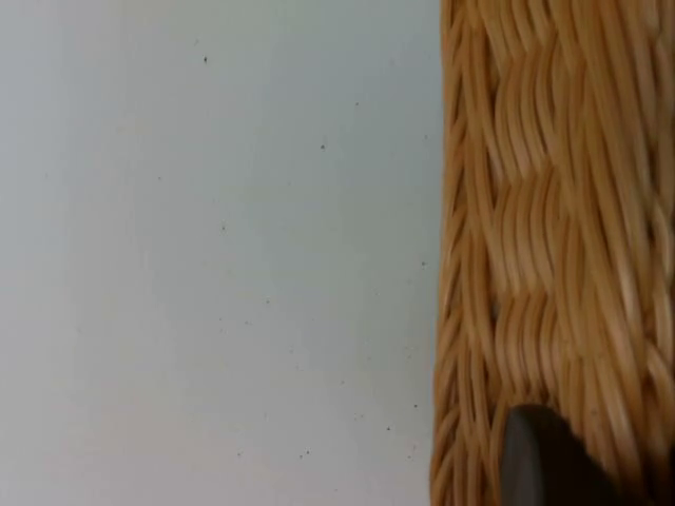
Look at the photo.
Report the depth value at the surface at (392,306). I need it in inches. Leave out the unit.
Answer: 10
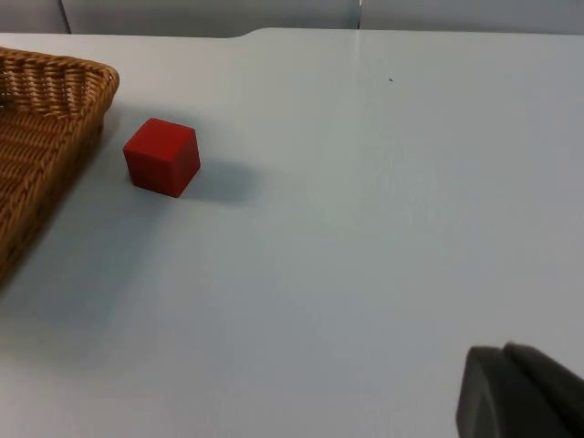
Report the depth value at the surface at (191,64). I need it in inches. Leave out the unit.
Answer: 27
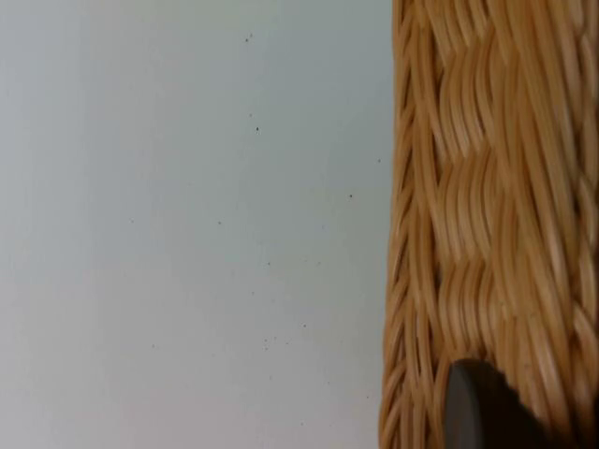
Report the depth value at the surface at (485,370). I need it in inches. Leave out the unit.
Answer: 4
